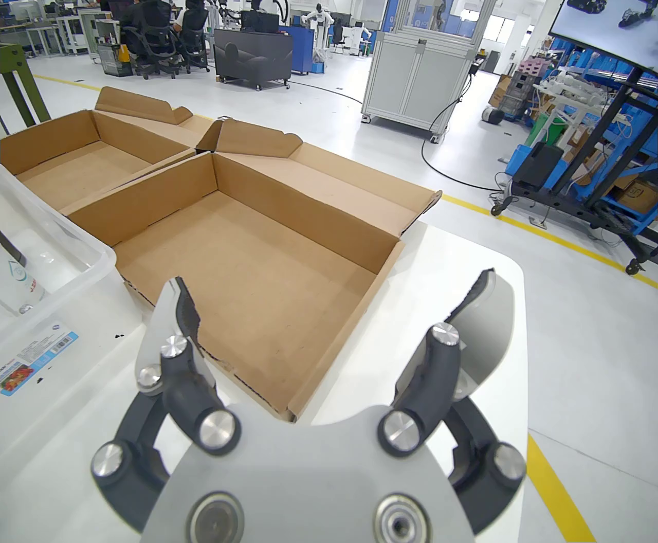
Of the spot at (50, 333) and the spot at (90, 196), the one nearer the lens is the spot at (50, 333).
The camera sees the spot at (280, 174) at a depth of 380 millimetres.
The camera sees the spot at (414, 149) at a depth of 2380 millimetres.
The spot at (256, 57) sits 3045 millimetres from the camera.
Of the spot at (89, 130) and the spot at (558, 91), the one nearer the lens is the spot at (89, 130).
